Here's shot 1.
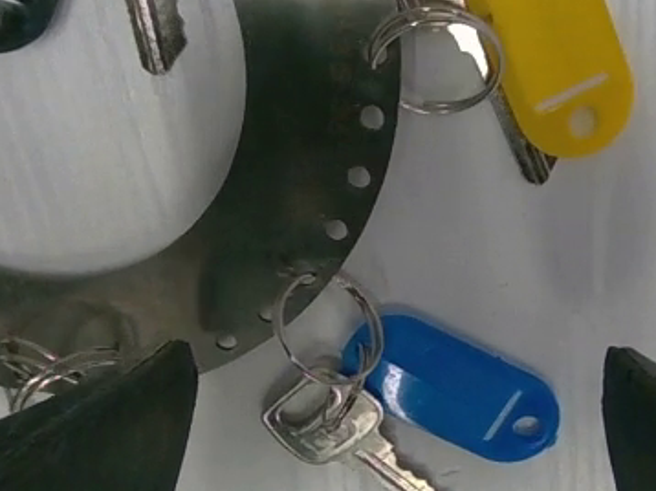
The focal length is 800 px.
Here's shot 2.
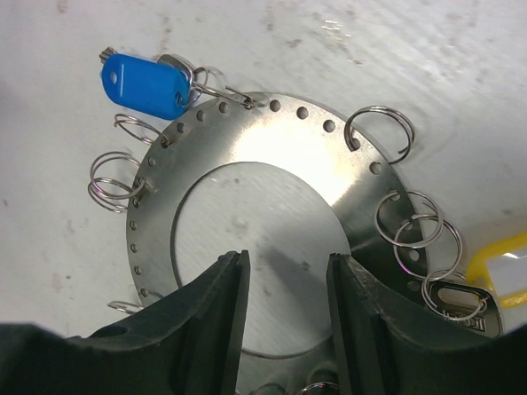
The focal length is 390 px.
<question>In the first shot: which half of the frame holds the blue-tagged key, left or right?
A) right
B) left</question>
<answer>A</answer>
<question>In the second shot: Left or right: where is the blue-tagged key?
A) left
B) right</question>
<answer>A</answer>
